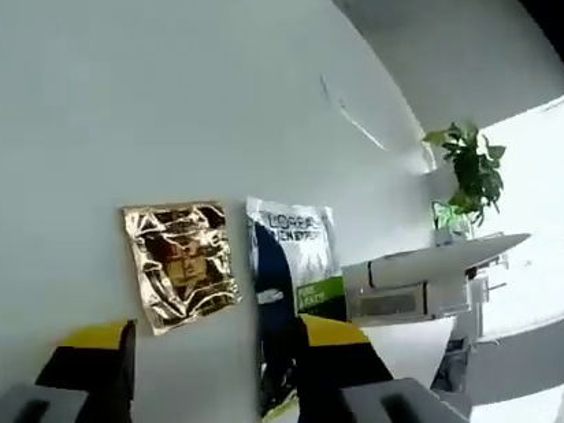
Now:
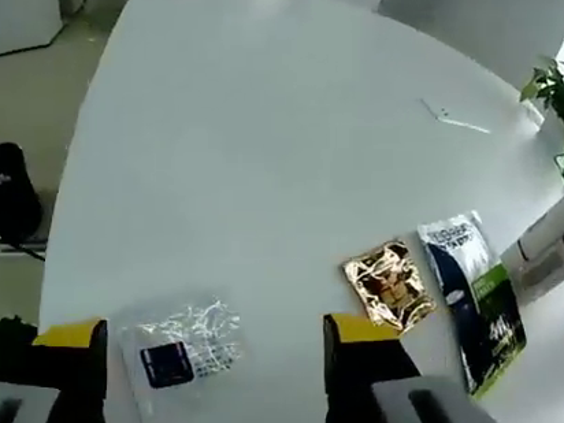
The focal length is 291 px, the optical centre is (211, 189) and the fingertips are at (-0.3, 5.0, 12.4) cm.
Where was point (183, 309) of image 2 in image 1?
out of view
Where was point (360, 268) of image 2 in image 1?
[149, 222]
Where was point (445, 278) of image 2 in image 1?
[264, 271]
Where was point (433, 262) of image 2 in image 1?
[254, 246]
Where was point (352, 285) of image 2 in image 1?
[129, 239]
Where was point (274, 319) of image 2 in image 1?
[12, 253]
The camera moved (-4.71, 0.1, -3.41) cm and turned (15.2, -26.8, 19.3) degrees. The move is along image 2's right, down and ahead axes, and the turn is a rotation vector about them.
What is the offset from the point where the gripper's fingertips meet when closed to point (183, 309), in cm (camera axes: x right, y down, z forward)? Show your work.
Match in image 1: out of view, so can't triangulate
Depth ≈ 13.5 cm
Right of the camera ≈ -1.4 cm
Down from the camera ≈ 6.0 cm
Offset = (right, down, depth) − fingertips = (-1.4, 6.0, 13.5) − (-0.3, 5.0, 12.4) = (-1.1, 1.0, 1.1) cm
If I closed now, would that point be between the fingertips? maybe
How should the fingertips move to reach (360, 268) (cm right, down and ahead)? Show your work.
Match in image 1: (149, 222)
Lens distortion: too large to triangulate
Depth ≈ 16.0 cm
Right of the camera ≈ 9.4 cm
Down from the camera ≈ 5.0 cm
Offset = (right, down, depth) − fingertips = (9.4, 5.0, 16.0) − (-0.3, 5.0, 12.4) = (9.7, 0.0, 3.6) cm
If I closed now, would that point be between the fingertips? no
